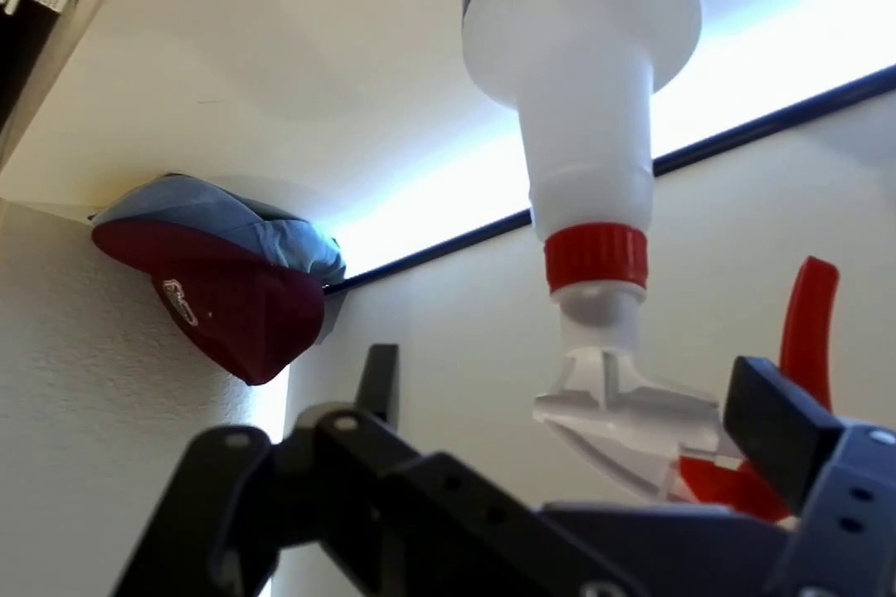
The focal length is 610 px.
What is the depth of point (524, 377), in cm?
55.6
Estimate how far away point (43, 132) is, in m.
0.551
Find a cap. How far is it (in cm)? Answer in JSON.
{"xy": [178, 229], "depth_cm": 61.9}
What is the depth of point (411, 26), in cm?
43.3
